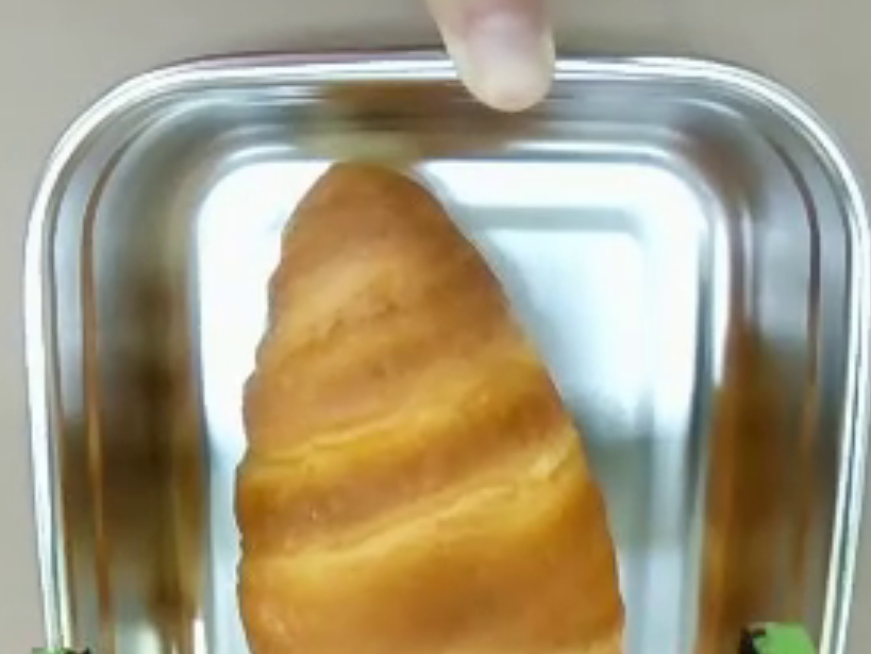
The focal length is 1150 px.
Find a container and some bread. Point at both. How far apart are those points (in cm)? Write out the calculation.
Container: pixel (665, 218), depth ≈ 20.6 cm
Bread: pixel (432, 569), depth ≈ 18.1 cm
Difference in the image plane ≈ 7.4 cm
Depth difference = 20.6 - 18.1 = 2.5 cm
Total distance = √(difference in the image plane² + depth difference²) = √(7.4² + 2.5²) = 7.8 cm
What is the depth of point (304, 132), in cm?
19.7
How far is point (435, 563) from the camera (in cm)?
18.1
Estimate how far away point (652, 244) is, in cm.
20.8
